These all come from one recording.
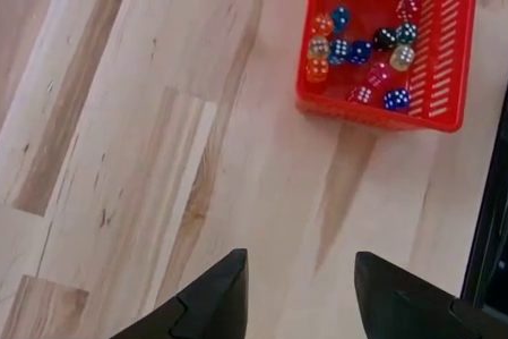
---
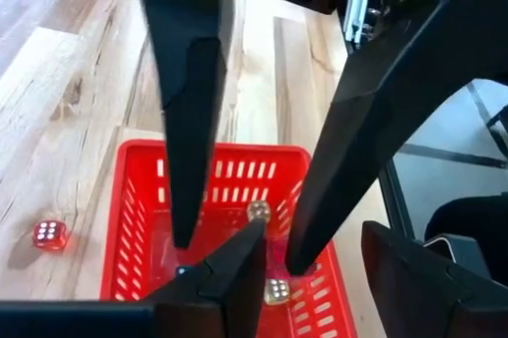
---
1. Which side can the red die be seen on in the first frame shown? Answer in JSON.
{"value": "right"}
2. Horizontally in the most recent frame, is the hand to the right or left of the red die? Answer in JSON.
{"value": "right"}
